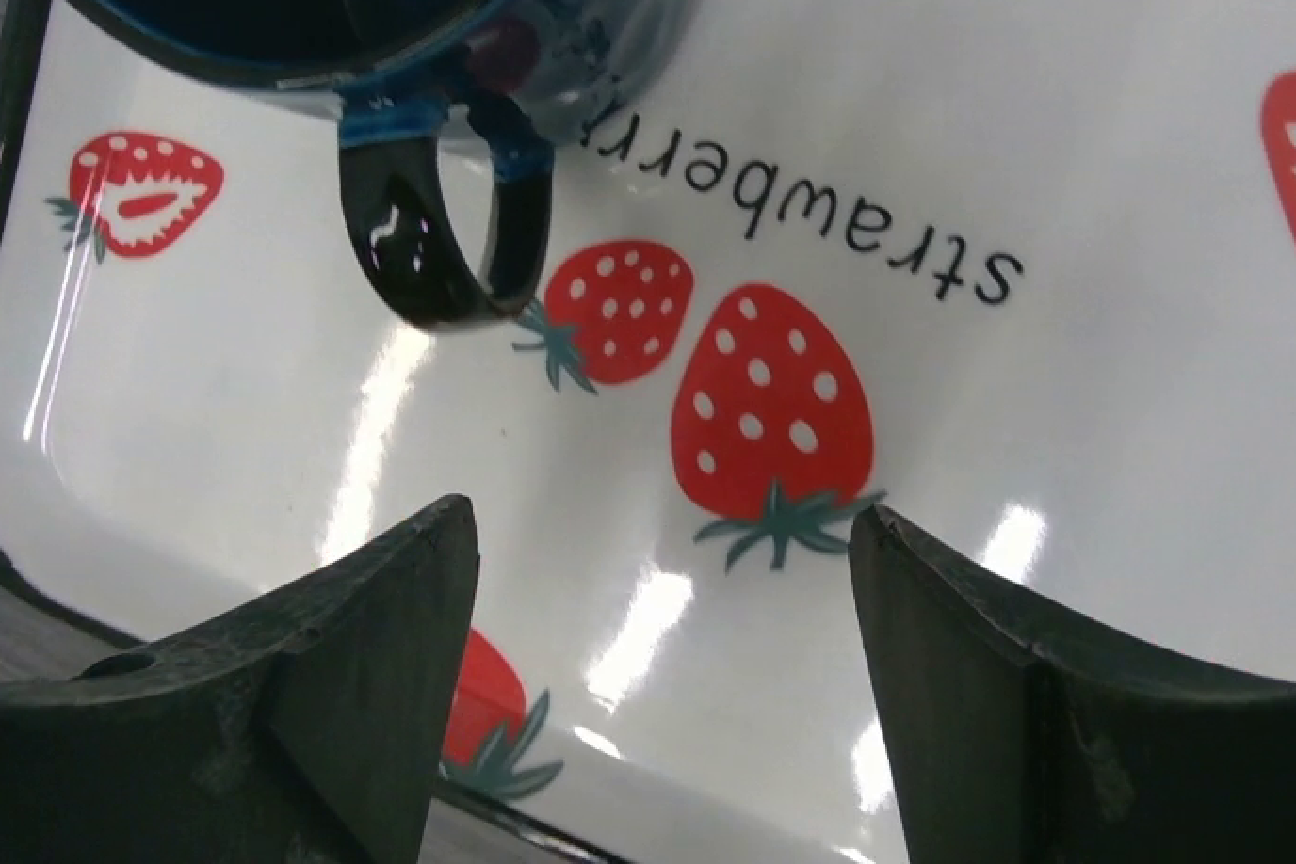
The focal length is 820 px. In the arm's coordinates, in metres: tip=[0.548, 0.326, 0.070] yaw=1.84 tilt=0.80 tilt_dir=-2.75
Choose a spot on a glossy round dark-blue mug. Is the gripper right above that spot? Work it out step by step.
Glossy round dark-blue mug: at (473, 55)
Going straight down, the gripper lands at: (686, 484)
Gap right in the picture ≈ -0.022 m
Gap up in the picture ≈ 0.072 m
Picture right, in the arm's axes = (cos(yaw), sin(yaw)) = (cos(1.84), sin(1.84)) = (-0.266, 0.964)
Picture up, in the arm's axes = (-sin(yaw), cos(yaw)) = (-0.964, -0.266)
Move = gap right × picture right + gap up × picture up = -0.022 × (-0.266, 0.964) + 0.072 × (-0.964, -0.266) = (-0.064, -0.040) m
Goal = tip + move = (0.548, 0.326) + (-0.064, -0.040) = (0.484, 0.286) m
Length of the move = √((-0.064)² + (-0.040)²) = 0.075 m
Lined up (within 0.02 m)? 0.075 ≥ 0.02, so no
